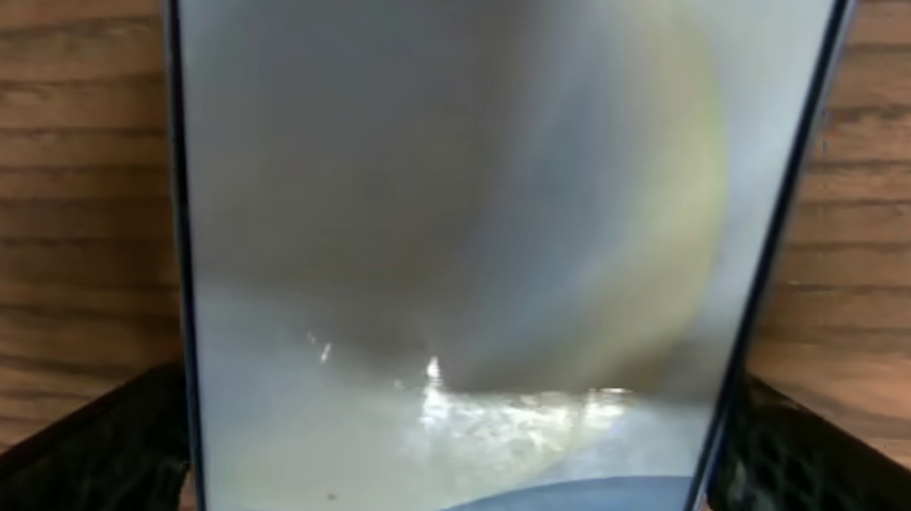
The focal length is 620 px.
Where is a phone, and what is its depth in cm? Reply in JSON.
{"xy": [508, 27], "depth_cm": 7.1}
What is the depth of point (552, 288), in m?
0.083
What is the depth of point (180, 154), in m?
0.080
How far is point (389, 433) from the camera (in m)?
0.091
